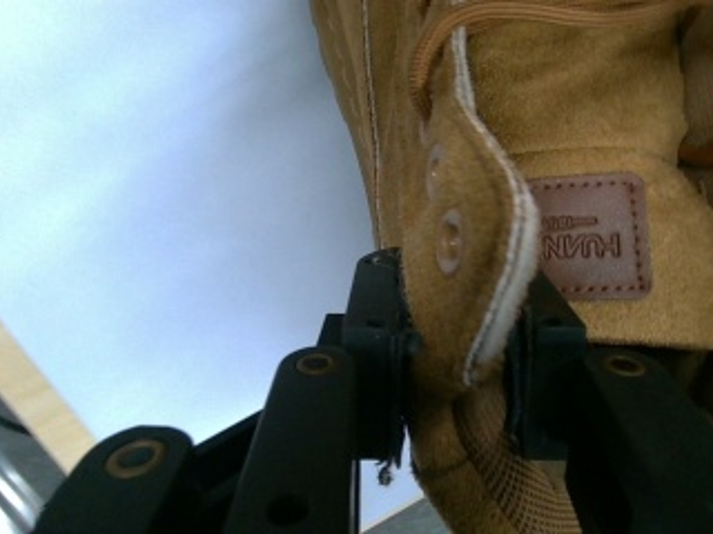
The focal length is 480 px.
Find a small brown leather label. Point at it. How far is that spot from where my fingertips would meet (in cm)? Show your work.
Where the fingertips would meet: at (447, 294), depth ≈ 11.2 cm
Small brown leather label: at (591, 236), depth ≈ 9.4 cm
Ahead = object depth − fingertip depth = 9.4 − 11.2 = -1.8 cm
Right of the fingertips ≈ 2.6 cm
Down from the fingertips ≈ -1.2 cm
Total distance = √(ahead² + right² + down²) = √((-1.8)² + 2.6² + (-1.2)²) = 3.4 cm
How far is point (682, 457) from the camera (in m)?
0.05
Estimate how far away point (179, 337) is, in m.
0.22
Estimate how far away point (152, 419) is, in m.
0.22
